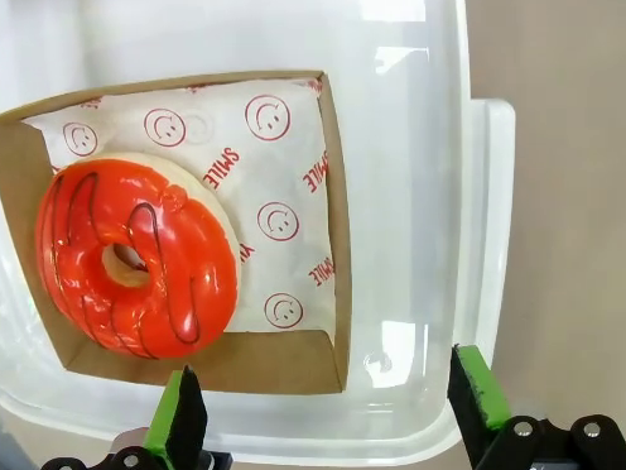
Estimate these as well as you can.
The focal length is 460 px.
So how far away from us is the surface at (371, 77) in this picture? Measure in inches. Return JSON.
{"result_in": 6.2}
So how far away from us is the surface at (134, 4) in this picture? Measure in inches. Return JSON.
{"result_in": 6.1}
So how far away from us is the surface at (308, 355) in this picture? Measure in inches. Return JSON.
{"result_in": 7.8}
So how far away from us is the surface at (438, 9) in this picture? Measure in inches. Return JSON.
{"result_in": 5.6}
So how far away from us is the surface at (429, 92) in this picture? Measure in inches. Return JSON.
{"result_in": 6.1}
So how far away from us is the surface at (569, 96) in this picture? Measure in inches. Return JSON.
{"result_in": 6.3}
